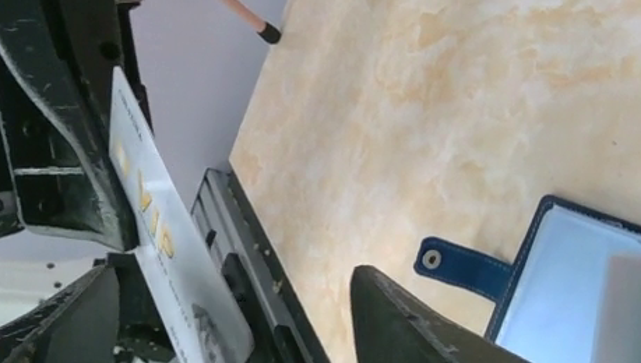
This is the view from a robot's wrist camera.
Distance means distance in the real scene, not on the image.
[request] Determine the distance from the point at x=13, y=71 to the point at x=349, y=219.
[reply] about 0.31 m
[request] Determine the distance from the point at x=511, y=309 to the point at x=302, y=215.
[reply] about 0.28 m
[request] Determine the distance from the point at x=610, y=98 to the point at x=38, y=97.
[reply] about 0.25 m
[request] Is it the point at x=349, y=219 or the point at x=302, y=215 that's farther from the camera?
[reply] the point at x=302, y=215
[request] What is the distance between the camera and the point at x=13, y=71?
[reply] about 0.20 m
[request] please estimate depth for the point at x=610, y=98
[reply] about 0.30 m
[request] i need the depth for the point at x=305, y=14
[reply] about 0.66 m
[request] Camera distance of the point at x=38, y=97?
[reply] about 0.19 m
